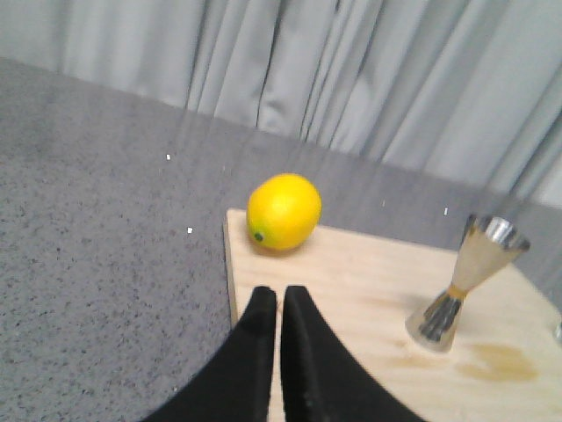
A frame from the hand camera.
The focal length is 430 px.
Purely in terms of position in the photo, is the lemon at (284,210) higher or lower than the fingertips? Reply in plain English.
In the photo, the lemon at (284,210) appears higher than the fingertips.
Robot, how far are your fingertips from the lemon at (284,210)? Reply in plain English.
From the end effector fingertips to the lemon at (284,210) it is 0.264 meters.
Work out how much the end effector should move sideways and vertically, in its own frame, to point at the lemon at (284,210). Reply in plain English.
Aligning the claw with the lemon at (284,210) in the gripper's own frame takes 0.006 meters to the right and 0.075 meters down.
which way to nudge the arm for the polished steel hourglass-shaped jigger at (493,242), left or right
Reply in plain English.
Aligning the TCP with the polished steel hourglass-shaped jigger at (493,242) requires a shift to the right.
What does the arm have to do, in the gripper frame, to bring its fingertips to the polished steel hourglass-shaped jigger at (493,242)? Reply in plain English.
Using the gripper's own axes, the move from the fingertips to the polished steel hourglass-shaped jigger at (493,242) is 0.152 meters to the right, 0.068 meters down and 0.176 meters forward.
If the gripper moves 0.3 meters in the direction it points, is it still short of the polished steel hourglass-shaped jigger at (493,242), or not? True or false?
false
